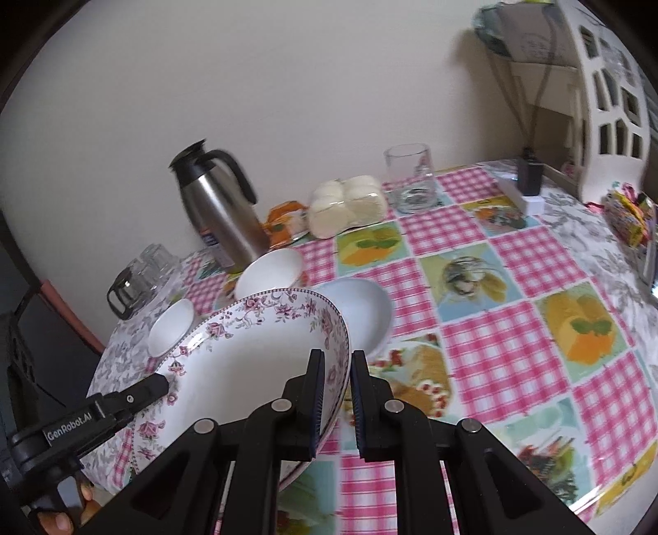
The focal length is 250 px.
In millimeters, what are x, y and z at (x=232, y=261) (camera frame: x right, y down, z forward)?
(-205, -59, 486)

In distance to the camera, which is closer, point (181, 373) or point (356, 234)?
point (181, 373)

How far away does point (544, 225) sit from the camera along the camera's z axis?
30.3cm

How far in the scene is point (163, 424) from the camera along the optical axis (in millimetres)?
144

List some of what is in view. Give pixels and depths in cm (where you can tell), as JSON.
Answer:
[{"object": "checked tablecloth", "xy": [514, 329], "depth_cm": 22.7}, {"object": "white rack", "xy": [604, 103]}, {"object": "glass tumbler", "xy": [409, 177]}]

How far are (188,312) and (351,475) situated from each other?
368mm

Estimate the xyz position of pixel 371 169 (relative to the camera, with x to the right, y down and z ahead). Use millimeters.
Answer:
(93, -297, 568)

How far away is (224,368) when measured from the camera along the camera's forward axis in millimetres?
189

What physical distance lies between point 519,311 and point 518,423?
0.432ft

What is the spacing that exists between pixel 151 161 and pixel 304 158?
44.6 centimetres

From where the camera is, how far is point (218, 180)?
1.340 feet

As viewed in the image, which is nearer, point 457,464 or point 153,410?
point 457,464

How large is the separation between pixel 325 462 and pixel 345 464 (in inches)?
0.82

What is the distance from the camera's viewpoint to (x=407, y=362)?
0.836 feet

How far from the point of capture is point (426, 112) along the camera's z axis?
46.5cm

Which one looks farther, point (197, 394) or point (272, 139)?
point (272, 139)

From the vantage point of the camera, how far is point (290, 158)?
0.546 m

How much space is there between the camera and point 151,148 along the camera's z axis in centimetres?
47.8
